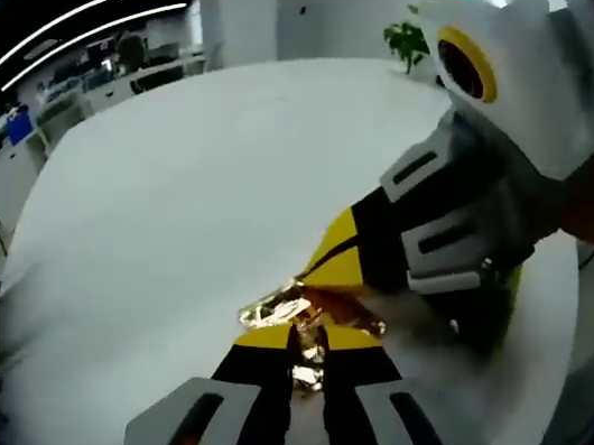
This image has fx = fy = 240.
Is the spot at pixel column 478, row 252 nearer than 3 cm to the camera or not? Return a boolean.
False
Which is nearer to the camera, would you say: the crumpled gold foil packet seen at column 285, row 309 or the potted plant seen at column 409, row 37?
The crumpled gold foil packet.
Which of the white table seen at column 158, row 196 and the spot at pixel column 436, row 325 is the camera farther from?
The white table seen at column 158, row 196.
